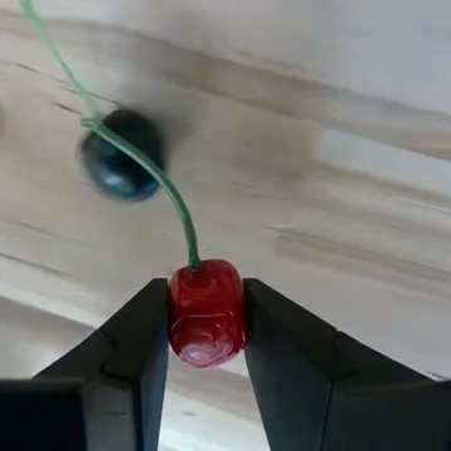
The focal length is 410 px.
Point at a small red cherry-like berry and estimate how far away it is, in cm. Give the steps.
Position in the image: (209, 311)
Opposite edges: (207, 261), (207, 366)
Span in pixels = 366 − 261 = 105 px
True span ≈ 2.4 cm
Distance = focal length × true span ÷ span in pixels = 410 × 2.4 ÷ 105 = 9.4 cm
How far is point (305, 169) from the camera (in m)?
0.114
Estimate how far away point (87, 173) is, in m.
0.123
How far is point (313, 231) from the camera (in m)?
0.120
